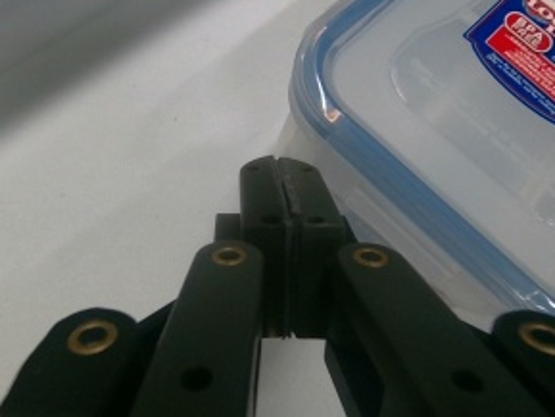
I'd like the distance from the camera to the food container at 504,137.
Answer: 9.6 centimeters
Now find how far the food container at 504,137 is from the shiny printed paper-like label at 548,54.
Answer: 3.0 centimeters
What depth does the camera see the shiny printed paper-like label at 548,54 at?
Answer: 10.7 centimeters
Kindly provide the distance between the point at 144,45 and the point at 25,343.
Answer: 10.1 centimeters
